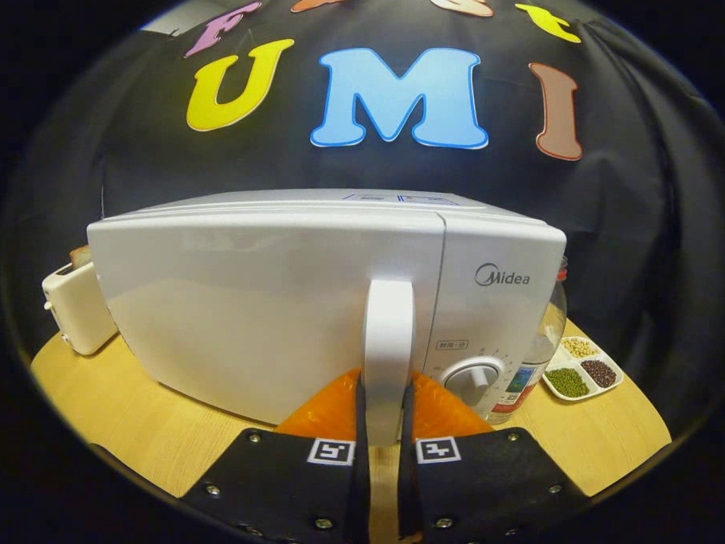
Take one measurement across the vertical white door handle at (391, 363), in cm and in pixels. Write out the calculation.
Real size ≈ 1.9 cm
Opposite edges: (364, 362), (410, 364)
Apparent size = sqrt((410 - 364)^2 + (364 - 362)^2) = 46 px
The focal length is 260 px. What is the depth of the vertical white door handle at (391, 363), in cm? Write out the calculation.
Depth = focal length * real size / apparent size = 260 * 1.9 / 46 = 10.7 cm
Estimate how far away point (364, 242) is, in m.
0.106
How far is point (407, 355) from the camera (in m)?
0.100
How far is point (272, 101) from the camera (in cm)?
41.8
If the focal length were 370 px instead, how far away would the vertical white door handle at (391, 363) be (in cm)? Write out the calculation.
Depth = focal length * real size / apparent size = 370 * 1.9 / 46 = 15.3 cm
